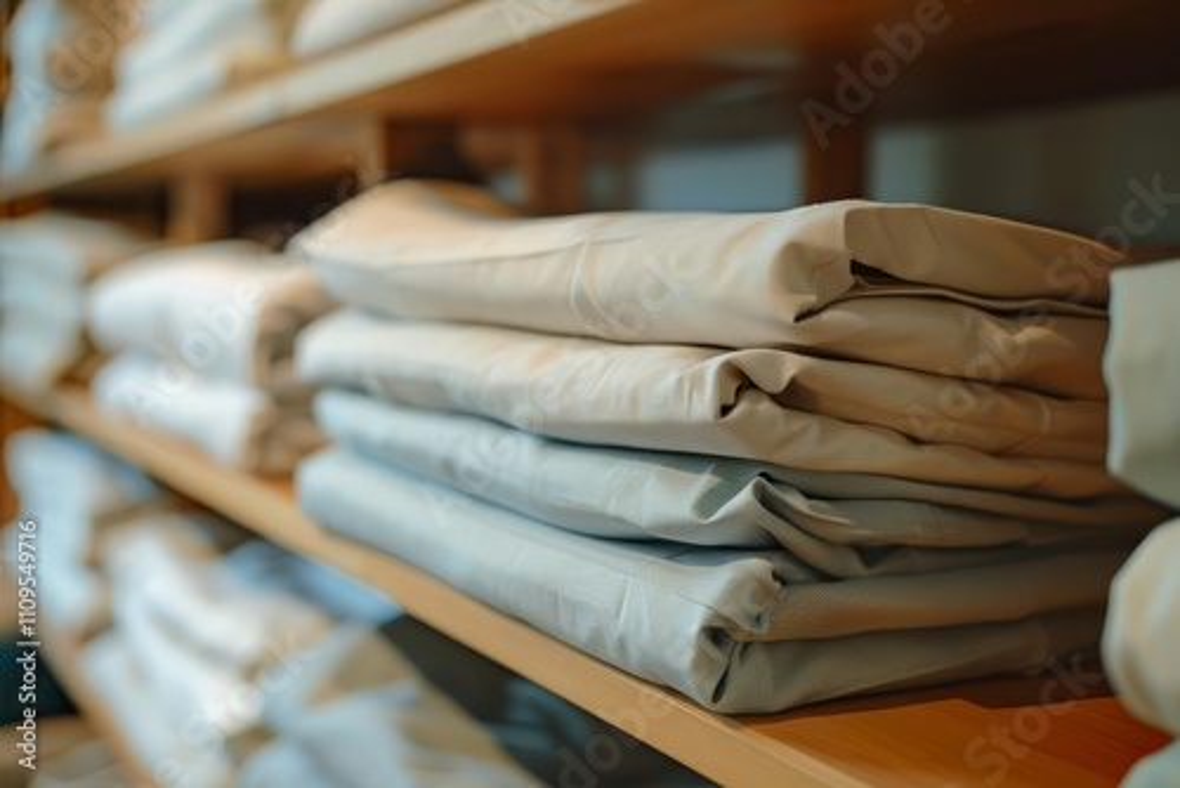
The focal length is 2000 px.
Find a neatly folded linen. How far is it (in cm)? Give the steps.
Position in the image: (699, 491)
Edges: (324, 428), (1138, 534)
Apparent size = √((1138 − 324)² + (534 − 428)²) = 821 px
Physical size ≈ 38.1 cm
Depth = focal length × physical size ÷ apparent size = 2000 × 38.1 ÷ 821 = 92.8 cm
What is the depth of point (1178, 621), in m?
0.674
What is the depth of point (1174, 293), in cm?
70.1
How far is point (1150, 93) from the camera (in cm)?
113.0
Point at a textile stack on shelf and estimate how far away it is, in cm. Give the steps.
Position in the image: (732, 430)
Edges: (300, 366), (1157, 508)
Apparent size = √((1157 − 300)² + (508 − 366)²) = 869 px
Physical size ≈ 39.9 cm
Depth = focal length × physical size ÷ apparent size = 2000 × 39.9 ÷ 869 = 91.8 cm
